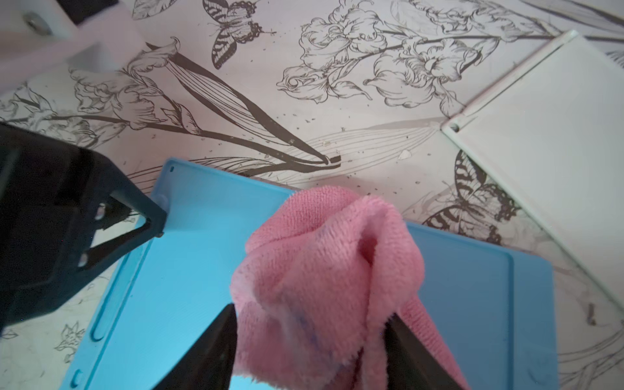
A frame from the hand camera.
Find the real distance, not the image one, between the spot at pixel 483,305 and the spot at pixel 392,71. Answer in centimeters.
18.3 centimeters
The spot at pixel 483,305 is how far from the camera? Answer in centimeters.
14.2 centimeters
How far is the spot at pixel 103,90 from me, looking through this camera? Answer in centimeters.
20.7 centimeters
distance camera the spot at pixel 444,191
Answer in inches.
6.5 inches
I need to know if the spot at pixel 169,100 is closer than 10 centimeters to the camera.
no
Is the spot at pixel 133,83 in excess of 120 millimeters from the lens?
yes
